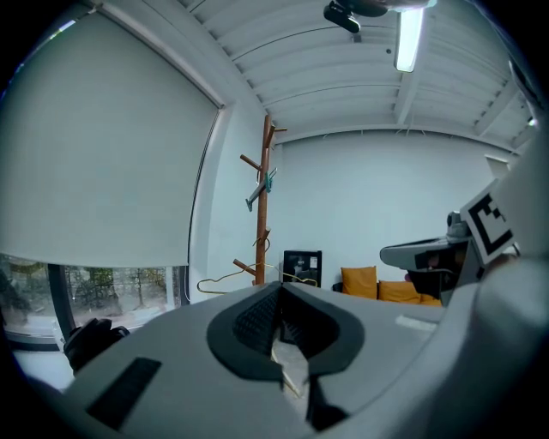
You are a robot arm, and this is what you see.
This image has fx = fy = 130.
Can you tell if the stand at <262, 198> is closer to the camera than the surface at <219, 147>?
yes
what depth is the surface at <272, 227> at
approximately 5.8 ft
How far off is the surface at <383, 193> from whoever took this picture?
approximately 4.4 ft
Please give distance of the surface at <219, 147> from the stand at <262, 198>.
approximately 3.1 ft
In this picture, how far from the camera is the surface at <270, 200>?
approximately 5.9 ft
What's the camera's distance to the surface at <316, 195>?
approximately 5.6 ft
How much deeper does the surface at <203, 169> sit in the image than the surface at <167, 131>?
approximately 1.2 ft
